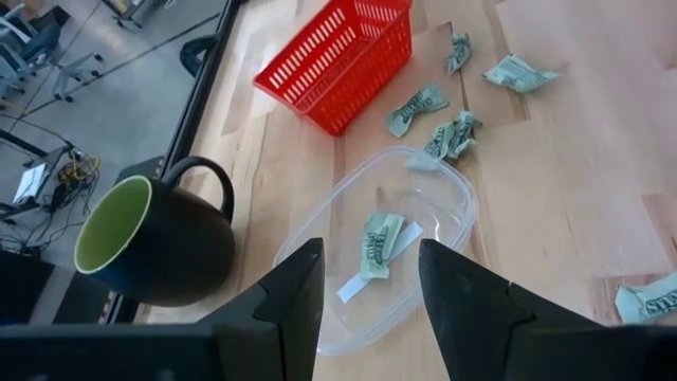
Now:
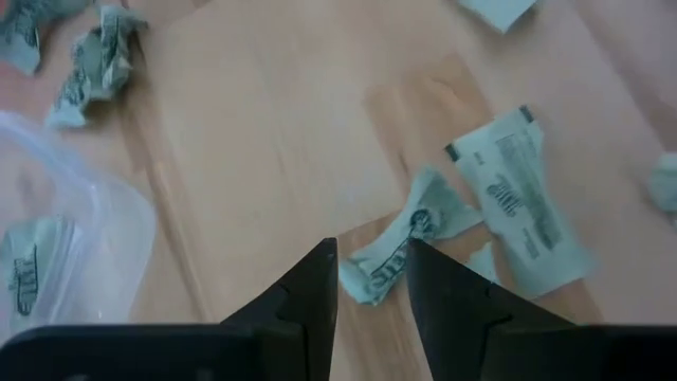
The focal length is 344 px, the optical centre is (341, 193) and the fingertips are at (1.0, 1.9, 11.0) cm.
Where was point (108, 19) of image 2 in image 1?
[469, 118]
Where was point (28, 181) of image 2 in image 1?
[383, 192]
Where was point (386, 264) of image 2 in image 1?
[661, 298]
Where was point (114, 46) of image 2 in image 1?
[466, 132]
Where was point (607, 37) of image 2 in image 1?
out of view
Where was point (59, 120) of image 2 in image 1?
[418, 164]
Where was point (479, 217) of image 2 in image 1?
out of view
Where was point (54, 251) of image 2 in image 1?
[395, 234]
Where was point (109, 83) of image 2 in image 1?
[460, 150]
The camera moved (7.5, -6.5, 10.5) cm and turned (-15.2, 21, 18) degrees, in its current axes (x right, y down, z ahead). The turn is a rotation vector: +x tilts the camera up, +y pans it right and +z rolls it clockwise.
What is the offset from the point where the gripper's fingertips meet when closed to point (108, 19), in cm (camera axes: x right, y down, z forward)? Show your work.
Same point in image 1: (469, 118)
Lens distortion: small
Without the rotation = (469, 118) rotated by (15.2, -21, -18) degrees = (300, 2)
Parallax in x = 300 - 108 = 192 px
Pixels from centre = 300 - 341 = -41 px
Depth = (focal length * move right - pixels from centre * move ahead) / parallax = (344 * 7.5 - (-41) * 10.5) / 192 = (2580 - (-430.5)) / 192 = 3010.5 / 192 = 15.7 cm
Right of the camera ~ -10.8 cm
Down from the camera ~ -8.1 cm
From the fingertips = (right, down, depth) - fingertips = (-10.8, -8.1, 15.7) - (1.0, 1.9, 11.0) = (-11.8, -10.0, 4.7) cm
If I closed now, would that point be between the fingertips? no
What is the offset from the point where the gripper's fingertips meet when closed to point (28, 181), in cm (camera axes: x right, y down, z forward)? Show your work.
Same point in image 1: (383, 192)
Lens distortion: small
Without the rotation = (383, 192) rotated by (15.2, -21, -18) degrees = (238, 105)
Parallax in x = 238 - 28 = 210 px
Pixels from centre = 238 - 341 = -103 px
Depth = (focal length * move right - pixels from centre * move ahead) / parallax = (344 * 7.5 - (-103) * 10.5) / 210 = (2580 - (-1081.5)) / 210 = 3661.5 / 210 = 17.4 cm
Right of the camera ~ -16.1 cm
Down from the camera ~ -0.6 cm
From the fingertips = (right, down, depth) - fingertips = (-16.1, -0.6, 17.4) - (1.0, 1.9, 11.0) = (-17.1, -2.5, 6.4) cm
If I closed now, would that point be between the fingertips? no
